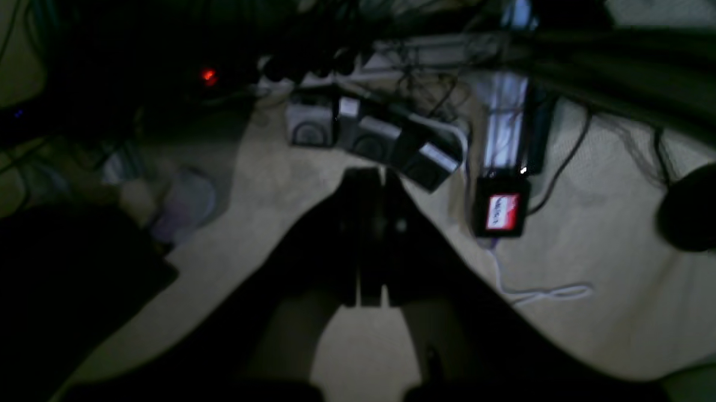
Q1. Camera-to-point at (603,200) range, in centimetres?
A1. roughly 69.4cm

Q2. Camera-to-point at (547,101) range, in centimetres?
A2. roughly 57.7cm

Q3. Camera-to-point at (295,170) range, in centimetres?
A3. roughly 82.0cm

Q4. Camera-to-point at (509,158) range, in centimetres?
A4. roughly 64.0cm

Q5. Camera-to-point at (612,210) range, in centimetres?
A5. roughly 70.1cm

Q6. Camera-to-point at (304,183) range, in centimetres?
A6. roughly 83.3cm

